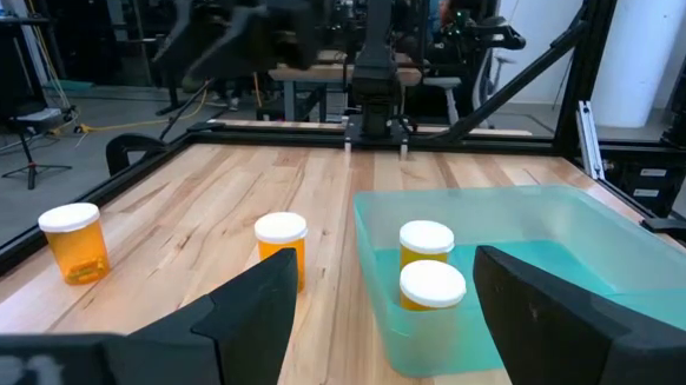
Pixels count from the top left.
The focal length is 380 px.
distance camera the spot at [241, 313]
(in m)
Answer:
0.07 m
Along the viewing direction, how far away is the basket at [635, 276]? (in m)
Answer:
0.35 m
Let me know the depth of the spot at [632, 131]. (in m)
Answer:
3.39 m
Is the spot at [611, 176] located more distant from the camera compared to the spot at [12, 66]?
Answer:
no
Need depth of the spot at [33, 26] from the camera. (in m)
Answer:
3.26 m
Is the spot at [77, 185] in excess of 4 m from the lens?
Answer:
no
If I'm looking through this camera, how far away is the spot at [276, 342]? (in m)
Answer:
0.09 m
